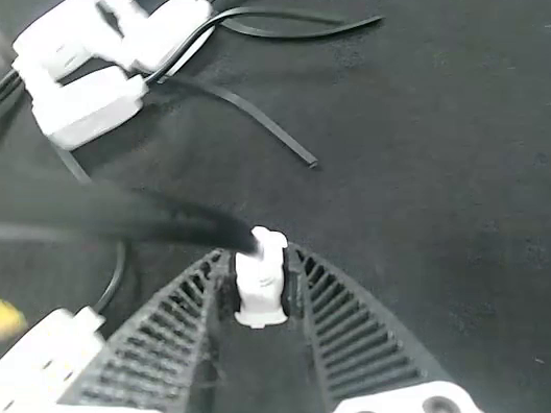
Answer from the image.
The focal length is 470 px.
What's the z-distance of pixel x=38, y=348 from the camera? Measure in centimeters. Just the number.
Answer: 22.1
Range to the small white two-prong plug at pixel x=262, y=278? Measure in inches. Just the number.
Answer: 4.8
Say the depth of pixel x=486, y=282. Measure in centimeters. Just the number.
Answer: 22.9
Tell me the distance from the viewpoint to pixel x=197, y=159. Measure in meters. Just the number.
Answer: 0.271
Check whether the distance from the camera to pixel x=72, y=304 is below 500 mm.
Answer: yes
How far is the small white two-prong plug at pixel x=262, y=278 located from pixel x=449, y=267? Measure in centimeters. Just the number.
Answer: 14.3
